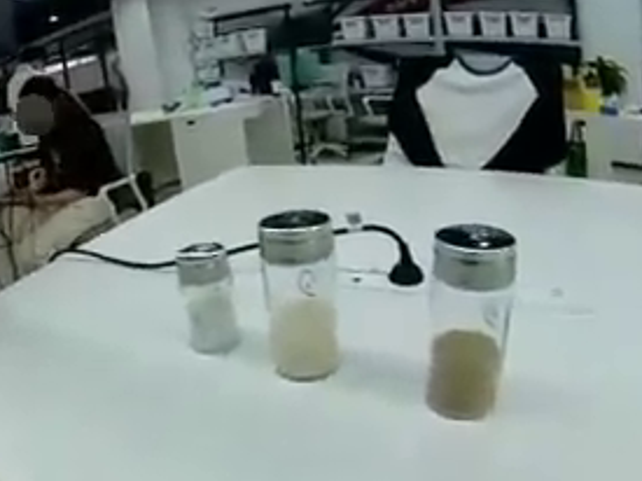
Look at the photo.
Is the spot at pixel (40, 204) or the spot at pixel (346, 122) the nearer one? The spot at pixel (40, 204)
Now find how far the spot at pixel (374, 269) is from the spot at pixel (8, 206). About 6.2 feet
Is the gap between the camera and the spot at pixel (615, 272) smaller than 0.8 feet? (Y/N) N
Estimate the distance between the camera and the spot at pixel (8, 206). About 5.9 feet
